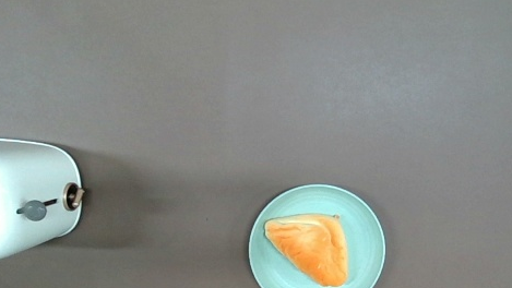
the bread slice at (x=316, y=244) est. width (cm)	9.6
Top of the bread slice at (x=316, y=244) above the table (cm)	4.6
